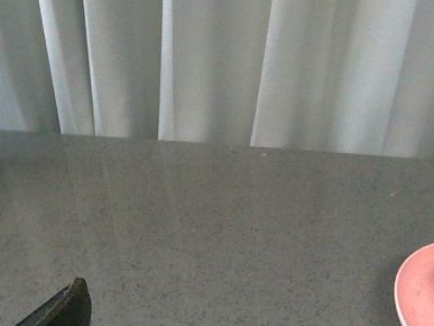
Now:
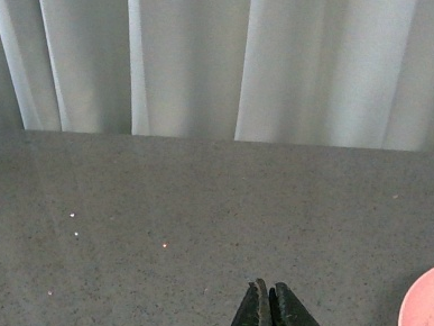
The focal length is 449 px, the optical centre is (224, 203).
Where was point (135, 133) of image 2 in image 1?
[161, 138]
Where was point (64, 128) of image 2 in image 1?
[97, 133]
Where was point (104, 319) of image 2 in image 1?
[147, 285]
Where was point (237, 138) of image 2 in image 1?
[252, 145]
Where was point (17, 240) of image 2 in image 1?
[65, 223]
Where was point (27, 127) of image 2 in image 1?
[64, 132]
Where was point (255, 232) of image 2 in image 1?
[271, 220]
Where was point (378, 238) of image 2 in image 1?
[378, 227]
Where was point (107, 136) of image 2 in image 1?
[135, 141]
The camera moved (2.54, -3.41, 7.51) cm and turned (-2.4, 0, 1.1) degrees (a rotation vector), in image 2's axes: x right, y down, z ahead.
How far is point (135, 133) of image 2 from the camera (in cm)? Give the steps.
Same point in image 1: (161, 138)
Lens distortion: small
Corrected for the turn = (161, 138) rotated by (2.4, 0, -1.1) degrees = (159, 120)
Disparity in x = 159 - 135 = 24 px
Pixels from centre = 159 - 224 = -65 px
Depth = (focal length * move right - pixels from centre * move ahead) / disparity = (449 * 2.54 - (-65) * 7.51) / 24 = (1140.46 - (-488.15)) / 24 = 1628.61 / 24 = 67.9 cm
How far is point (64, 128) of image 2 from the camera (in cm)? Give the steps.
Same point in image 1: (97, 133)
Lens distortion: small
Corrected for the turn = (97, 133) rotated by (2.4, 0, -1.1) degrees = (95, 116)
Disparity in x = 95 - 64 = 31 px
Pixels from centre = 95 - 224 = -129 px
Depth = (focal length * move right - pixels from centre * move ahead) / disparity = (449 * 2.54 - (-129) * 7.51) / 31 = (1140.46 - (-968.79)) / 31 = 2109.25 / 31 = 68.0 cm
